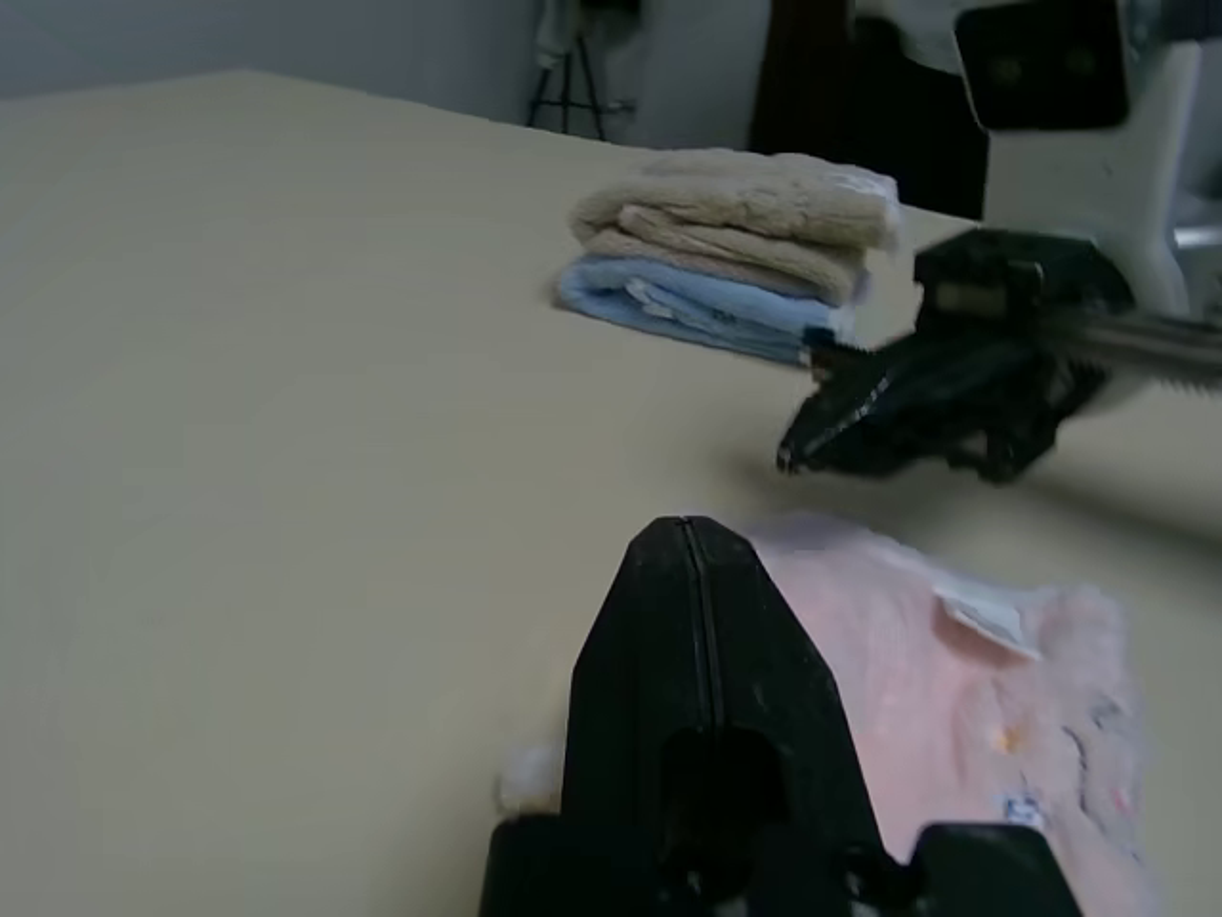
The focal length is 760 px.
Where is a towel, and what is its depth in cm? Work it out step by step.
Location: (642, 295)
Edge pixels: (695, 343), (711, 278)
Span in pixels = sqrt((711 - 695)^2 + (343 - 278)^2) = 67 px
Actual span: about 3.9 cm
Distance = focal length * actual span / span in pixels = 760 * 3.9 / 67 = 44.2 cm
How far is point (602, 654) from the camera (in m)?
0.09
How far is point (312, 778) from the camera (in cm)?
20.5
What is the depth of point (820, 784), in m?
0.07
